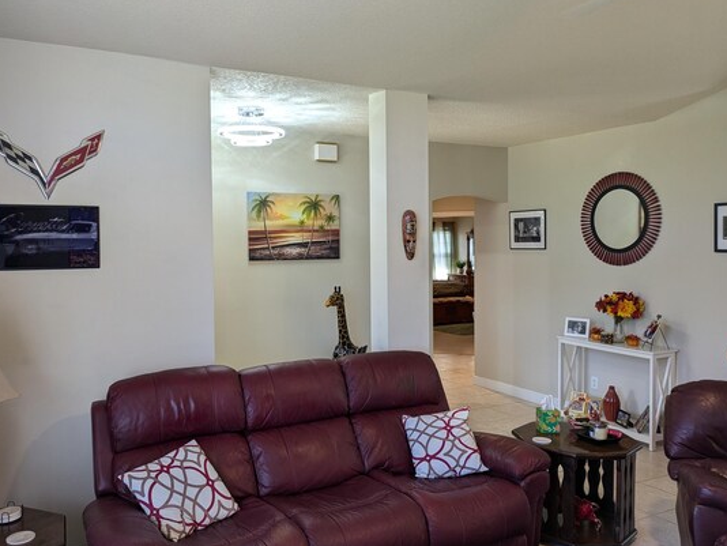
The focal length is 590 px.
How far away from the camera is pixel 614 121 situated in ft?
16.6

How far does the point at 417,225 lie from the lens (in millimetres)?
3993

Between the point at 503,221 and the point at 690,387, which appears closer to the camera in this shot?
the point at 690,387

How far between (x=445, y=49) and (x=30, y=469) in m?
2.99

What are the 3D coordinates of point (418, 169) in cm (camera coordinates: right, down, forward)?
(37, -70, 400)

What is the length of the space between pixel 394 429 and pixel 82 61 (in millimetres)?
2516

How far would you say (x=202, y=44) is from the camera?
9.52 ft

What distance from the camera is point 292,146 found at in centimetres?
512

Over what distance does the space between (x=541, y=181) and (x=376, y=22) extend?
148 inches

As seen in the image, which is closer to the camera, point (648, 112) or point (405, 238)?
point (405, 238)

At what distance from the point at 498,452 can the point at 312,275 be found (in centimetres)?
264

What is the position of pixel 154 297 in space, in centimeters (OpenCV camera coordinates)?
(-114, 13, 318)

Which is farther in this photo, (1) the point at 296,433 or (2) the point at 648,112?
(2) the point at 648,112

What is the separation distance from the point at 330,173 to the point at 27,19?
302 cm

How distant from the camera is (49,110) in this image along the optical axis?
9.46 ft

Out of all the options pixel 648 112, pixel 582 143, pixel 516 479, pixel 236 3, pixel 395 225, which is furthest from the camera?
pixel 582 143

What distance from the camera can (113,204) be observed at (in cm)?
306

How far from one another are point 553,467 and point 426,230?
169 cm

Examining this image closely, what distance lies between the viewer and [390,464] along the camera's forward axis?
3.12 m

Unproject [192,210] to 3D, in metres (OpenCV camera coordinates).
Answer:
(-0.96, -0.35, 3.29)

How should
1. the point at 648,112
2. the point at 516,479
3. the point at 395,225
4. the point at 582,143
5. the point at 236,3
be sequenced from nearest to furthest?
the point at 236,3 < the point at 516,479 < the point at 395,225 < the point at 648,112 < the point at 582,143

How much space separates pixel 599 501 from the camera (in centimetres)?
347

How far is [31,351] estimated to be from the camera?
287 centimetres
